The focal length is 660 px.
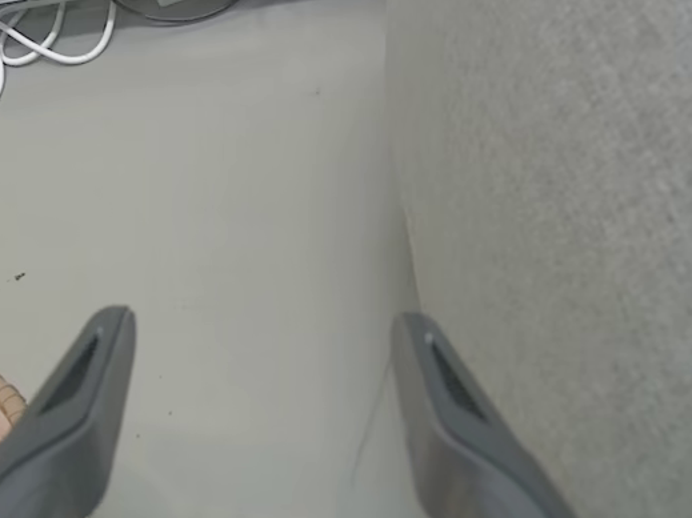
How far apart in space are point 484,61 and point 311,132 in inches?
14.96

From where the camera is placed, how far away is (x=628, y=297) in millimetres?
131

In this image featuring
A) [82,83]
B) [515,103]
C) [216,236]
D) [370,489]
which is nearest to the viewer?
[515,103]

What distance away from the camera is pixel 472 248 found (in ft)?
0.715

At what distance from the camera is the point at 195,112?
59.7 cm

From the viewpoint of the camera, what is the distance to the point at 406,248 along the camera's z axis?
0.500m

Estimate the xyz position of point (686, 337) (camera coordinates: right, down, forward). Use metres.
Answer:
(0.058, 0.014, 0.117)

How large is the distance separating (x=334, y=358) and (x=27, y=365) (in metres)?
0.222

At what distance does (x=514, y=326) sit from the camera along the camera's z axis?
0.593ft

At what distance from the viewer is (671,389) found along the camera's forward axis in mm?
118

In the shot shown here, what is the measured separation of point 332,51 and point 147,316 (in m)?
0.327

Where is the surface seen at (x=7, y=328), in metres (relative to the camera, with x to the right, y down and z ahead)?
(-0.255, 0.052, 0.462)

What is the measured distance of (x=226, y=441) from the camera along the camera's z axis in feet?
1.352

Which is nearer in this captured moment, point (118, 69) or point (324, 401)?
point (324, 401)

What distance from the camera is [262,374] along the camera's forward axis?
440mm

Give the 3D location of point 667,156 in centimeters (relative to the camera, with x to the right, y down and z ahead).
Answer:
(5.9, -1.9, 12.9)

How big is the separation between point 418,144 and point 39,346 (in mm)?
321

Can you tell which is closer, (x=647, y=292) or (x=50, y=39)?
(x=647, y=292)

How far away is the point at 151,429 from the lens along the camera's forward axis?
416 millimetres

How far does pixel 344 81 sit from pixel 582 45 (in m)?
0.475

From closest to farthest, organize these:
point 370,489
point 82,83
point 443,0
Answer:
point 443,0 < point 370,489 < point 82,83

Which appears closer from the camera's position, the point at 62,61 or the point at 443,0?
the point at 443,0
